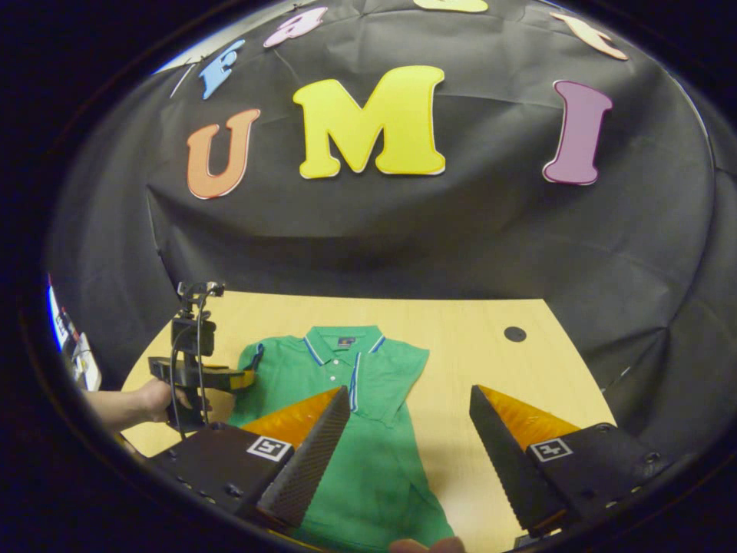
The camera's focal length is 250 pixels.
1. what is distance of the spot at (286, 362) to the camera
44.8 centimetres
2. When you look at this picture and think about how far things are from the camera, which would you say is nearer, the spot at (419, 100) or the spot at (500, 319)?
the spot at (419, 100)
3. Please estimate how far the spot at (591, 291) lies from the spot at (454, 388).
47.0 centimetres
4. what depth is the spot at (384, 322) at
54.6 centimetres
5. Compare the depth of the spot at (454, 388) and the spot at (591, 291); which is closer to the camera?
the spot at (454, 388)
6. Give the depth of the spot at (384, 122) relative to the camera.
42.0 centimetres
